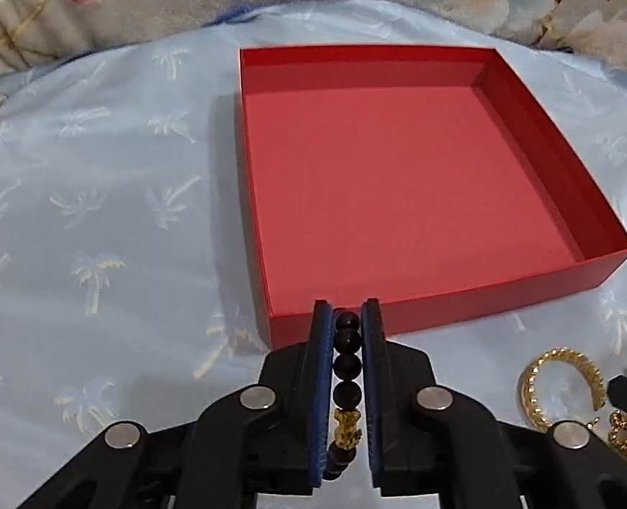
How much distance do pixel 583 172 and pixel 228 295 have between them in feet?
0.864

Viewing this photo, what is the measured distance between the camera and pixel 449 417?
0.227 ft

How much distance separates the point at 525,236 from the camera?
0.987 ft

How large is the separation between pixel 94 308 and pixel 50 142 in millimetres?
179

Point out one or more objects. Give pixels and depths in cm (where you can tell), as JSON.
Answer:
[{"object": "dark beaded bracelet", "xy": [347, 370]}, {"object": "open red box", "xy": [446, 301], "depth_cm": 22.4}, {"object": "light blue cloth", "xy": [57, 276], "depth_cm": 26.0}]

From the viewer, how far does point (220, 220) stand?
0.304 metres

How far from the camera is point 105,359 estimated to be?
0.747 feet

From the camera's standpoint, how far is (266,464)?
6.6 centimetres

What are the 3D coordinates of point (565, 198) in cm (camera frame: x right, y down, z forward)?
(19.6, -3.9, 30.4)

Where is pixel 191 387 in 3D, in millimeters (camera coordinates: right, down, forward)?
(-65, 72, 224)

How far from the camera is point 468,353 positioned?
246mm

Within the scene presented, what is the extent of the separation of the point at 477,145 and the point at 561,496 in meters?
0.345

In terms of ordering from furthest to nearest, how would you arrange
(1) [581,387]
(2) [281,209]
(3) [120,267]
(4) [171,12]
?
(4) [171,12] → (2) [281,209] → (3) [120,267] → (1) [581,387]

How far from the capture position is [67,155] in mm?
328

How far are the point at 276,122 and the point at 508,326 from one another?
23.8cm

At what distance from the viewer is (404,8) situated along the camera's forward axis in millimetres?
416

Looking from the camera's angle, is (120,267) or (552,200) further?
(552,200)
